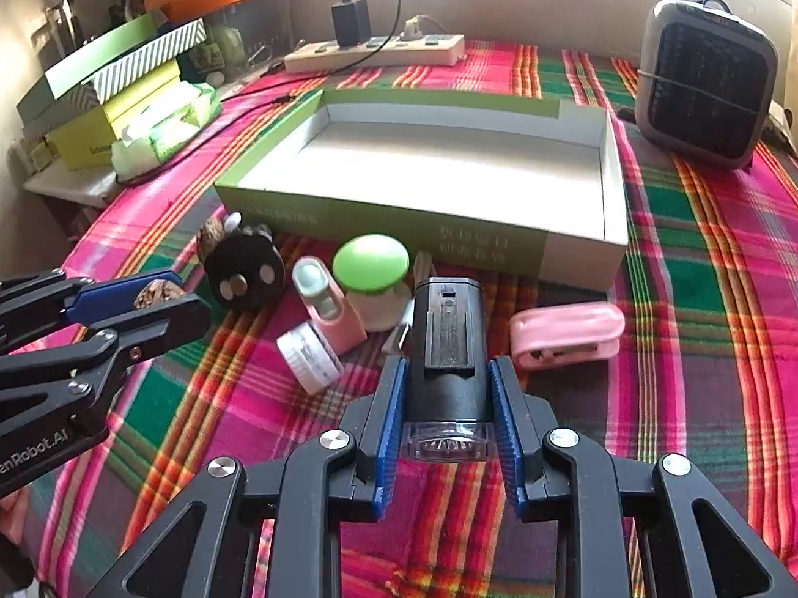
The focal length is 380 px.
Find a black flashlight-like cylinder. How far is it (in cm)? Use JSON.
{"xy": [447, 398], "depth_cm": 10.2}
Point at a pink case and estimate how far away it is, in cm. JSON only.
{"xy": [570, 332], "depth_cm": 13.9}
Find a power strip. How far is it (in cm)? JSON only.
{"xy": [441, 48], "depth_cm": 39.9}
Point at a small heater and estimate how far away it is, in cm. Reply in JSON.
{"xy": [706, 65], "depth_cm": 20.0}
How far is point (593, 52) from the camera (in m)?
0.479
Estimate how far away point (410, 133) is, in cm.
28.7
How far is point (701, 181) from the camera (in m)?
0.239
